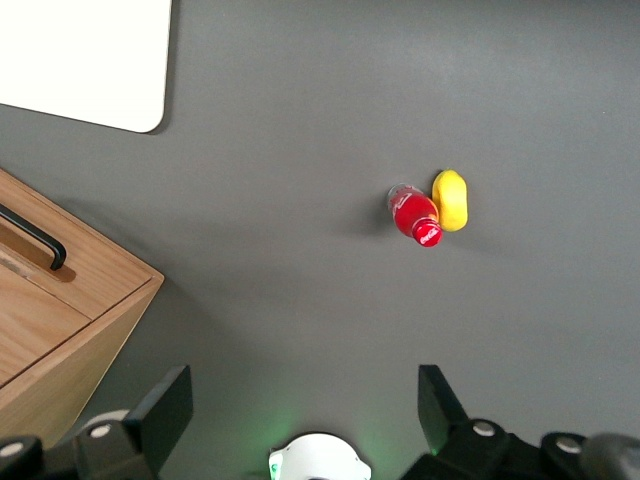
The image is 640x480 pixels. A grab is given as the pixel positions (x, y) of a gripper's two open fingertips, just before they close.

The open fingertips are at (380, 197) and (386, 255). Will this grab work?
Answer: No

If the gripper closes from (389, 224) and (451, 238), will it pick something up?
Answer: Yes

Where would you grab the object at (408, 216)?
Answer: [[401, 237], [438, 208]]

